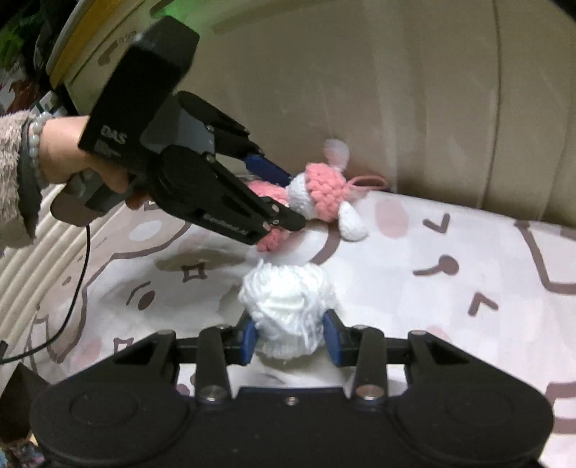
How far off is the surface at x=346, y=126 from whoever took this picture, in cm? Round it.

About 23 cm from the camera.

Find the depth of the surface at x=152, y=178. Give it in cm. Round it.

It's about 12 cm away.

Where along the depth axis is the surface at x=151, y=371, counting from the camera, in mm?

Roughly 60 mm from the viewpoint.

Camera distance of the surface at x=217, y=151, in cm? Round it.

Close to 21 cm.

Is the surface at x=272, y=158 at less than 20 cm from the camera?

No

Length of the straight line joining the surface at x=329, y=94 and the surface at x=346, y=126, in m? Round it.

Estimated: 0.03 m.

